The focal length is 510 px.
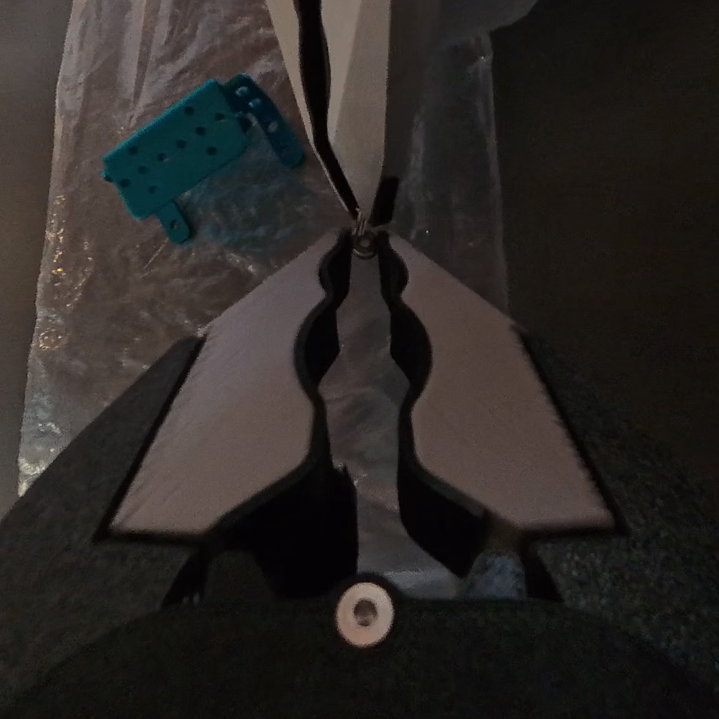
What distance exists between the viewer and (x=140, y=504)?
0.231 feet

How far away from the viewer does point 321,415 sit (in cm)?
8.1

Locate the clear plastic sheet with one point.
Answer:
(133, 44)

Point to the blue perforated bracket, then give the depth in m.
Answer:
[199,159], 0.144 m

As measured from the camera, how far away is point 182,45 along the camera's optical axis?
0.185 metres

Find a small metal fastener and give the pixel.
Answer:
(363, 247)

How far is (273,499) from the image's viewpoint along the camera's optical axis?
2.77 inches

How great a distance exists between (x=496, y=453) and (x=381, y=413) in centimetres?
8.3

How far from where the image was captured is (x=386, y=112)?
4.16 inches

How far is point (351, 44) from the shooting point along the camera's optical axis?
9.7 cm

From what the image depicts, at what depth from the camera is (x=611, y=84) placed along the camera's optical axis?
13.9 centimetres

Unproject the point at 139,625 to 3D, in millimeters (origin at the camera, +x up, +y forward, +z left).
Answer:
(-25, 56, 22)

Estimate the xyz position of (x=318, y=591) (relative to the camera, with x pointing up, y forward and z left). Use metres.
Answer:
(-0.062, 0.154, 0.011)

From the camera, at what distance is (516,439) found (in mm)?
77
